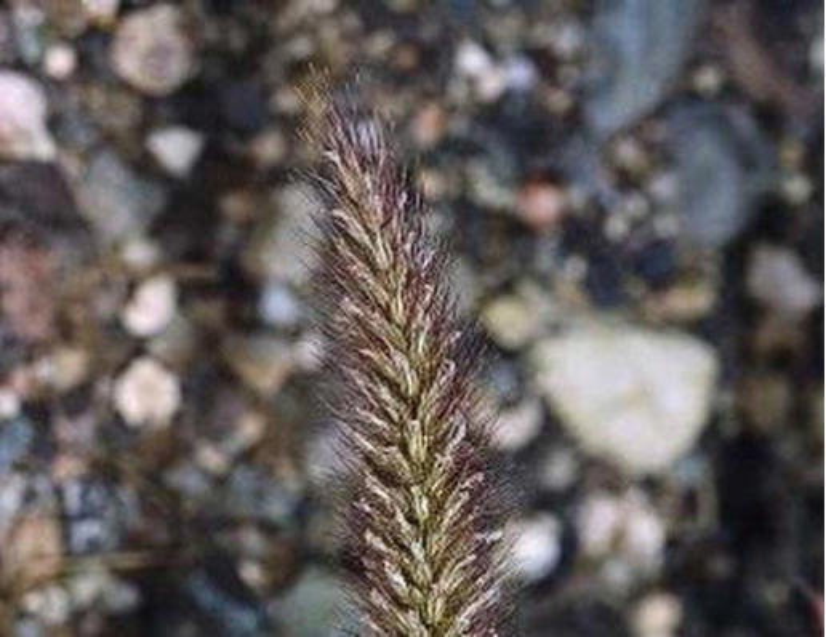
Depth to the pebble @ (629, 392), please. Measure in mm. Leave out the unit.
504
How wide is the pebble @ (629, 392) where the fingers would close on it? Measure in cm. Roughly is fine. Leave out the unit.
3
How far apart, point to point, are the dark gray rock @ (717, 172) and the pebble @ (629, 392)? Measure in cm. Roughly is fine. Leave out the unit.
3
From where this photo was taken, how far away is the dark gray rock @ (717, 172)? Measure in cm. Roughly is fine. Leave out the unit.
51
